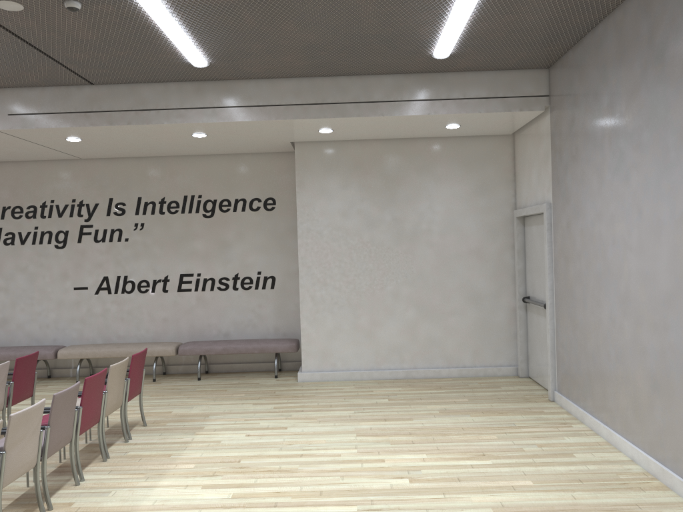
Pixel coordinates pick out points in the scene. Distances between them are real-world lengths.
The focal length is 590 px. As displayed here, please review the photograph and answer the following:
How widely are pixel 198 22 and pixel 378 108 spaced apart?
251 centimetres

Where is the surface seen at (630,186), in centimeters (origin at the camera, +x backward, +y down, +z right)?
(-511, -61, 250)

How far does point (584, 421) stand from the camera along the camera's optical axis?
6.23m

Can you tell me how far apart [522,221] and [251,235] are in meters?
4.18

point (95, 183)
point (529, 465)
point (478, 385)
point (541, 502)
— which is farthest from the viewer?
point (95, 183)

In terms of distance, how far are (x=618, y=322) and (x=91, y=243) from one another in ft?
25.6

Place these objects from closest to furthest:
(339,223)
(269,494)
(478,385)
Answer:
(269,494) → (478,385) → (339,223)

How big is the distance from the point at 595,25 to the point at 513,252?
12.0 feet

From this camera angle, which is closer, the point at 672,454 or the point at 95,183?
the point at 672,454

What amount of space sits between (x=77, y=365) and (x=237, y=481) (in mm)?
5725

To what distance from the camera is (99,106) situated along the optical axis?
23.4 ft

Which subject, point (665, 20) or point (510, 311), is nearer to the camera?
point (665, 20)

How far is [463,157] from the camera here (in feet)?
28.2

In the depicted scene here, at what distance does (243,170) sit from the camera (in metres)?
9.50

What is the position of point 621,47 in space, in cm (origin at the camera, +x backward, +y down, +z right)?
(-520, -184, 246)

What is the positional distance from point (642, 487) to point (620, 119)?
3093mm

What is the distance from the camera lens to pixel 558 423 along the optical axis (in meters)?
6.31

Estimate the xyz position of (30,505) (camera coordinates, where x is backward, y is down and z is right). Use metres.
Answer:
(-4.65, 1.96, -2.45)

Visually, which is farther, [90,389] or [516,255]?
[516,255]

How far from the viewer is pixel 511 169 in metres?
8.60

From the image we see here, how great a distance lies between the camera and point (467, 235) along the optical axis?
8622 millimetres

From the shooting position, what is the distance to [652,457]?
4878 mm

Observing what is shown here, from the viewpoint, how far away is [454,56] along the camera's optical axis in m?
6.48
